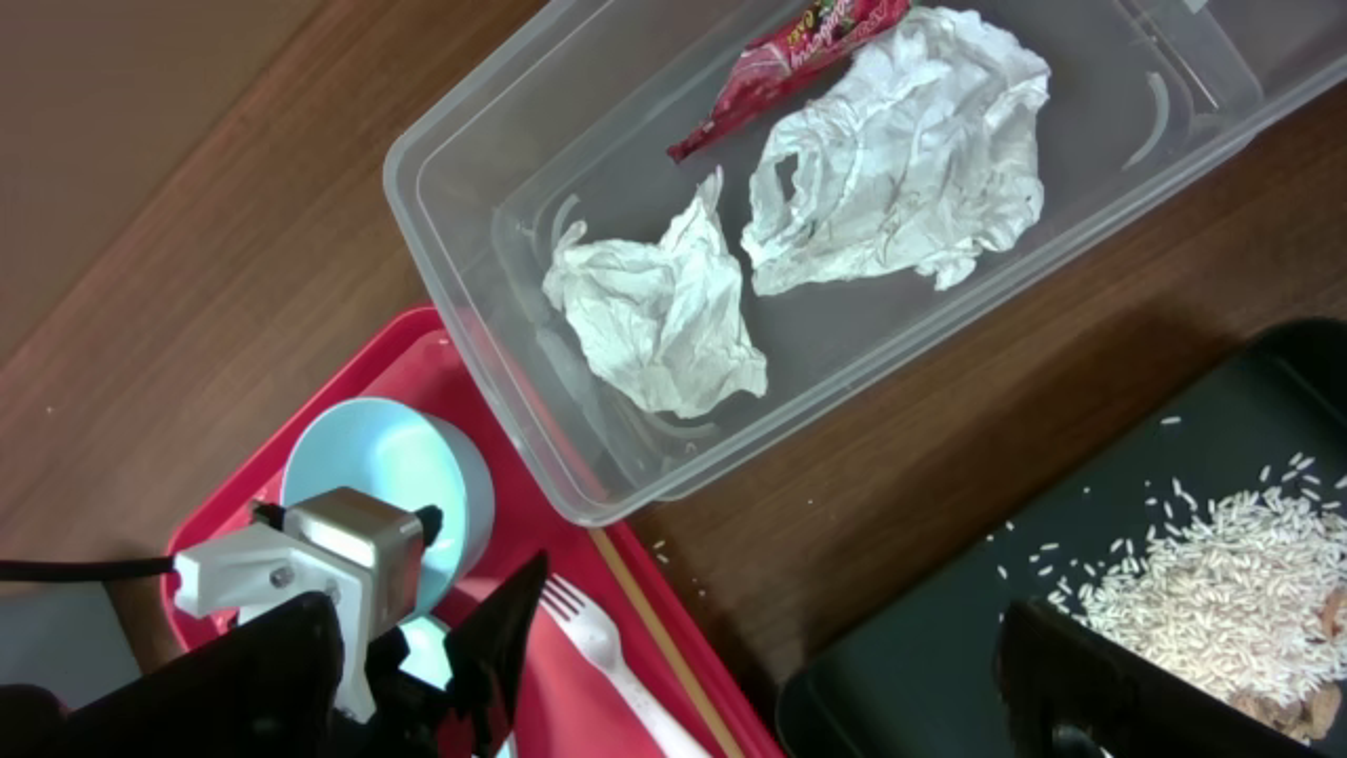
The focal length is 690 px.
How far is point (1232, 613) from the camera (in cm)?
27.5
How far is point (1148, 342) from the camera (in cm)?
29.1
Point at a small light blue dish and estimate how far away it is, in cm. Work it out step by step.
Location: (375, 449)
Edge pixels: (315, 421), (479, 556)
Size in the image = sqrt((479 - 315)**2 + (556 - 421)**2) = 212 px
Actual size ~ 11.4 cm
Depth = focal length * actual size / size in the image = 690 * 11.4 / 212 = 37.1 cm
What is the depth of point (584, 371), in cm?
36.1
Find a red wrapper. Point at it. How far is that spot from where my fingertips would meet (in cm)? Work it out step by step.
Where the fingertips would meet: at (665, 627), depth ~ 9.5 cm
Red wrapper: at (783, 53), depth ~ 31.9 cm
Forward = object depth - fingertip depth = 31.9 - 9.5 = 22.4 cm
Right of the fingertips ~ 5.5 cm
Down from the fingertips ~ -18.6 cm
Distance = sqrt(forward**2 + right**2 + down**2) = sqrt(22.4**2 + 5.5**2 + (-18.6)**2) = 29.6 cm
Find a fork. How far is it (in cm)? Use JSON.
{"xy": [581, 620], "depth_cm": 35.7}
